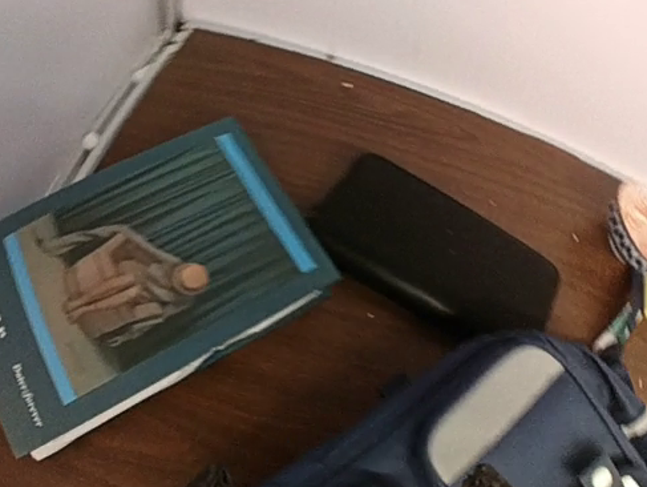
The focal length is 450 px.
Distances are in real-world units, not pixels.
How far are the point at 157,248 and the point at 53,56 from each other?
20.6 cm

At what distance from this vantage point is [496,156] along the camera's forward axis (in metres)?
0.48

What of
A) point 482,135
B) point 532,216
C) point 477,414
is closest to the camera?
point 477,414

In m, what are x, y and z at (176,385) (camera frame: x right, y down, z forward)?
(-0.109, 0.103, 0.306)

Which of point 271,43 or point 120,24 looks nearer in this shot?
point 120,24

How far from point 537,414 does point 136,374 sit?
0.850ft

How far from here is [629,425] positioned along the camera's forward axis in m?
0.26

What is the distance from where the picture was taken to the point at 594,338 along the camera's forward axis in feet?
1.28

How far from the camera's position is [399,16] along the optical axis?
459mm

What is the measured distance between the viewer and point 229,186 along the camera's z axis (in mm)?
347

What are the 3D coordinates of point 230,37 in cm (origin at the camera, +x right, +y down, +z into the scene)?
(-11.4, -24.8, 49.5)

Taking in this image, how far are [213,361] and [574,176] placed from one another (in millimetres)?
468

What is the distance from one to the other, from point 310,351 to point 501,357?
5.74 inches

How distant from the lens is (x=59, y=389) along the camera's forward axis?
25.6 centimetres

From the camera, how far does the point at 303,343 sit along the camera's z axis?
13.36 inches

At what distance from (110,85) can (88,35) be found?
3.15 inches

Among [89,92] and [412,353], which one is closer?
[412,353]

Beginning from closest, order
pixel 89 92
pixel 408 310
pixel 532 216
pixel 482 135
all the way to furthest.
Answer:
pixel 408 310
pixel 89 92
pixel 532 216
pixel 482 135

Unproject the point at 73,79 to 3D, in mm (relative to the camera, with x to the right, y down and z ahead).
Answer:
(-243, -160, 369)

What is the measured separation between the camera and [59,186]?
1.254 ft

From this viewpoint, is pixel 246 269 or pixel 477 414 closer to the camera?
pixel 477 414

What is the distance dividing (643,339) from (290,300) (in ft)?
1.30

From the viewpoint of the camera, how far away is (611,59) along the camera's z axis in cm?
41.2
